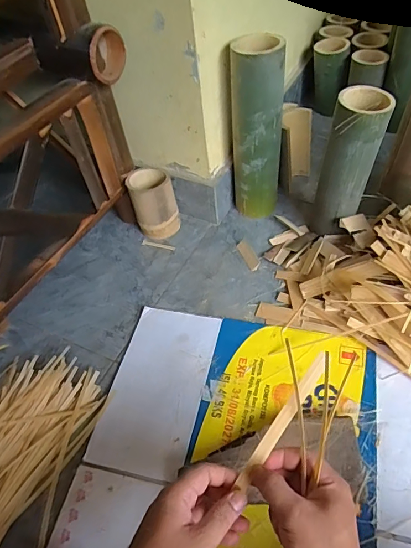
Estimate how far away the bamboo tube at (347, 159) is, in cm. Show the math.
Edge pixels: (371, 86), (319, 234)
Real span ≈ 27.5 cm
Apparent span = √((371 - 319)² + (234 - 86)²) = 157 px
Focal length ≈ 410 px
Depth = focal length × real span / apparent span = 410 × 27.5 / 157 = 71.8 cm
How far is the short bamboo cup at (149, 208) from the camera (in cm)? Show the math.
Edge pixels: (142, 168), (165, 239)
Real span ≈ 15.4 cm
Apparent span = √((165 - 142)² + (239 - 168)²) = 75 px
Depth = focal length × real span / apparent span = 410 × 15.4 / 75 = 84.2 cm
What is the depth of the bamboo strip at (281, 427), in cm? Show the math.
Edge pixels: (325, 354), (236, 489)
Real span ≈ 15.8 cm
Apparent span = √((325 - 236)² + (489 - 354)²) = 162 px
Depth = focal length × real span / apparent span = 410 × 15.8 / 162 = 40.0 cm
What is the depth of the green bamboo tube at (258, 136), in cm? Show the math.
Edge pixels: (258, 32), (257, 218)
Real span ≈ 35.8 cm
Apparent span = √((258 - 257)² + (218 - 32)²) = 186 px
Depth = focal length × real span / apparent span = 410 × 35.8 / 186 = 78.9 cm
